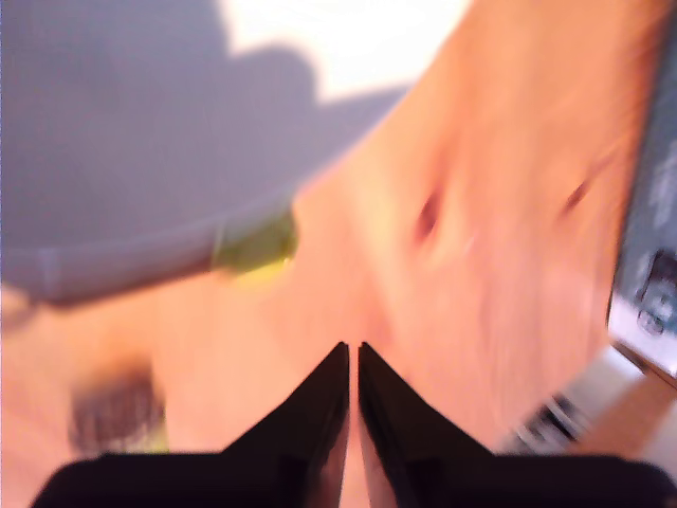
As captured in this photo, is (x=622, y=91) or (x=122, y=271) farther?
(x=622, y=91)

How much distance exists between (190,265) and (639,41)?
8.32 inches

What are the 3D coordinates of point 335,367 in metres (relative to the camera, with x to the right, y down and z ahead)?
(-0.002, 0.027, 0.112)

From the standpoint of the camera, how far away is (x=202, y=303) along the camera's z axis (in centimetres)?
15.9

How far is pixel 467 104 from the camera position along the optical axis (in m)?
0.176

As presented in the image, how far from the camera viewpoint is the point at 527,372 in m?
0.348

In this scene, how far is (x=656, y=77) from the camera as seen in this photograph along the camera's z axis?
9.00 inches

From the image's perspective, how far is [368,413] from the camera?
0.335ft

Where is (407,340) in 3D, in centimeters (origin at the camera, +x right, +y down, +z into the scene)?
(3.1, 4.3, 24.0)

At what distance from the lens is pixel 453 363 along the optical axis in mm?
279

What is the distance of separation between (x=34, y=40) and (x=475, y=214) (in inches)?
6.71

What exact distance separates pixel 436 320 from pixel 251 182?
0.136m

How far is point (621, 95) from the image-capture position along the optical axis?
0.227 metres

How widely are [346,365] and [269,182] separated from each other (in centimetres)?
6.4

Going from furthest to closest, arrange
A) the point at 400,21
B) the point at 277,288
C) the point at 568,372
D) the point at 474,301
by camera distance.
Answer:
the point at 568,372
the point at 474,301
the point at 277,288
the point at 400,21

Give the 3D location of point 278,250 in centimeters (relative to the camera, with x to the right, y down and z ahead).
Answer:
(-2.3, -0.1, 16.4)

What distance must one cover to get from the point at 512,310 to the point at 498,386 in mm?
76

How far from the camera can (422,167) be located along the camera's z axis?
181 millimetres

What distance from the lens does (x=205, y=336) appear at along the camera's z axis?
0.167 m

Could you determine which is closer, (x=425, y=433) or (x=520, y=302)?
(x=425, y=433)

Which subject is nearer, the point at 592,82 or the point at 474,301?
the point at 592,82

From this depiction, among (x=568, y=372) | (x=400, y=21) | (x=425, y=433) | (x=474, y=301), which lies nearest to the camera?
(x=425, y=433)
